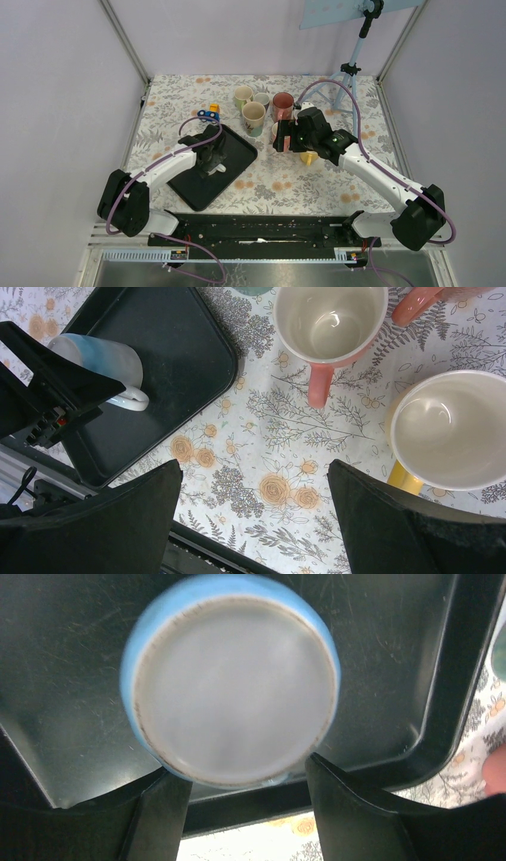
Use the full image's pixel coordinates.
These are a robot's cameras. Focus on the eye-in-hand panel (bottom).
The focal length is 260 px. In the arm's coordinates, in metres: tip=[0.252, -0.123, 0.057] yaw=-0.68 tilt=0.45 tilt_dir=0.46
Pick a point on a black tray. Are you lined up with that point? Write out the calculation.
Black tray: at (388, 664)
Spot straight below the gripper: (238, 717)
Gap right in the picture ≈ 0.115 m
Gap up in the picture ≈ 0.035 m
Picture right, in the arm's axes = (cos(yaw), sin(yaw)) = (cos(-0.68), sin(-0.68)) = (0.778, -0.629)
Picture up, in the arm's axes = (-sin(yaw), cos(yaw)) = (0.629, 0.778)
Move = gap right × picture right + gap up × picture up = 0.115 × (0.778, -0.629) + 0.035 × (0.629, 0.778) = (0.111, -0.045) m
Target = tip + move = (0.252, -0.123) + (0.111, -0.045) = (0.363, -0.168) m
Distance to move = √(0.111² + (-0.045)²) = 0.120 m
Lined up (within 0.02 m)? 0.120 ≥ 0.02, so no
